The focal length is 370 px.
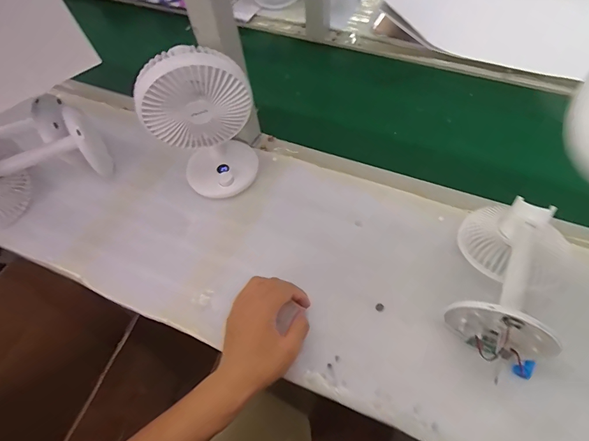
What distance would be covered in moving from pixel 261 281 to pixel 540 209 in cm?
33.6

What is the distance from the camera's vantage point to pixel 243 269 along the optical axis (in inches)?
20.32

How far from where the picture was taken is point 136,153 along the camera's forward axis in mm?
655

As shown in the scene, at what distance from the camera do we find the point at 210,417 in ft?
1.22

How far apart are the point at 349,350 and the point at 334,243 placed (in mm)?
145

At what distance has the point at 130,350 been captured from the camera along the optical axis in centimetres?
73.0

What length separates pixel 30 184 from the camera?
1.991ft

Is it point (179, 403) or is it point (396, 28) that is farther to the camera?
point (396, 28)

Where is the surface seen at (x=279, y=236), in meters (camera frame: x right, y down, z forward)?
(-0.020, 0.022, 0.525)

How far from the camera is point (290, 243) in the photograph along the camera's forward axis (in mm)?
519

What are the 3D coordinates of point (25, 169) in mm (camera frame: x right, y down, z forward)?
(-402, -77, 585)

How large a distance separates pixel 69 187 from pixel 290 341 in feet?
1.53

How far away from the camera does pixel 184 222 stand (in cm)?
57.1

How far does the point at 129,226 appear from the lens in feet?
1.97

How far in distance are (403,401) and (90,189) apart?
22.03 inches

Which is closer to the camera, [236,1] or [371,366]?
[371,366]

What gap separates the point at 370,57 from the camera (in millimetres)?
799

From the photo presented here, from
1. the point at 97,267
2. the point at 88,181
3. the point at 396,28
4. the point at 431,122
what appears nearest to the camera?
the point at 97,267

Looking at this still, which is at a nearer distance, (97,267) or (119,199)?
(97,267)

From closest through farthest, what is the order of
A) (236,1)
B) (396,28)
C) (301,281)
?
(301,281) → (396,28) → (236,1)

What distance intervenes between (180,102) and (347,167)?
27.4cm

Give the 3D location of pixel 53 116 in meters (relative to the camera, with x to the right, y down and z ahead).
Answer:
(-0.362, -0.157, 0.584)

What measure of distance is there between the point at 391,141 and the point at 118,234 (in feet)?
1.64
